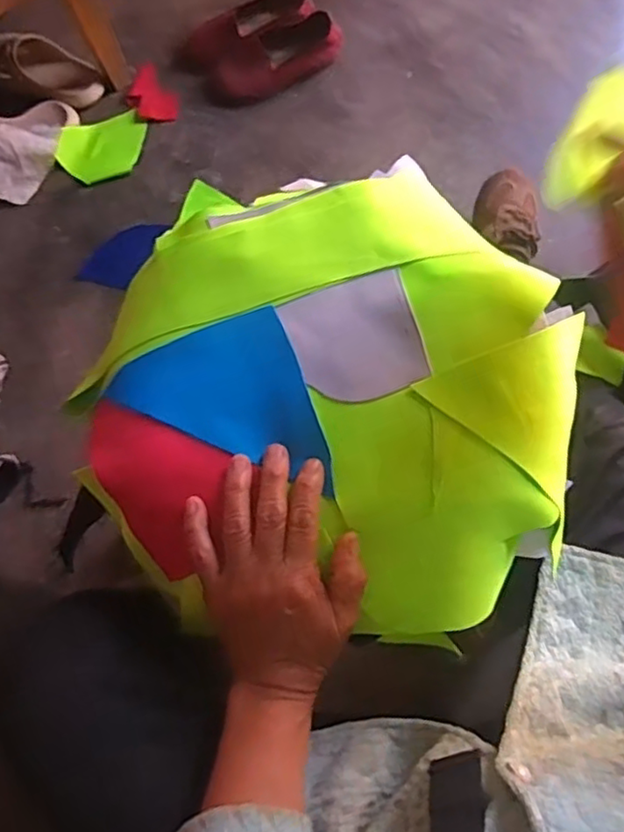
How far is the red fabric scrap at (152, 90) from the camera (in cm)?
110.3
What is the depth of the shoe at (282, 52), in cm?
109.8
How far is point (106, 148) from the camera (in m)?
1.073
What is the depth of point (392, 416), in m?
0.438
